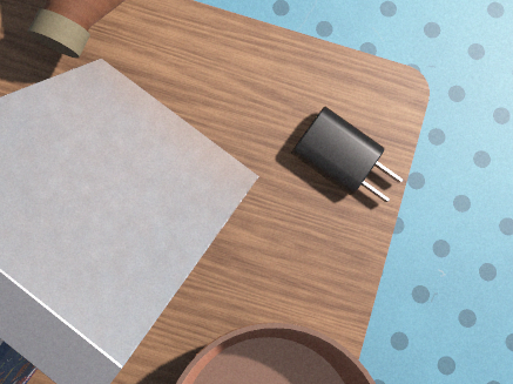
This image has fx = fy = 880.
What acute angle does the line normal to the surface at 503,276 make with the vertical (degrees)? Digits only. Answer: 0
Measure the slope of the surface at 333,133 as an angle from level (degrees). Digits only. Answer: 0
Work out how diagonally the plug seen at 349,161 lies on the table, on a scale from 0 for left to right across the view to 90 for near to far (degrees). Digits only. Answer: 36
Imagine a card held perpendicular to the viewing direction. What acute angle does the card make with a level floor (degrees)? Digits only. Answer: 7
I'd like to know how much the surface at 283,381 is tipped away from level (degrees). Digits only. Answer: 0
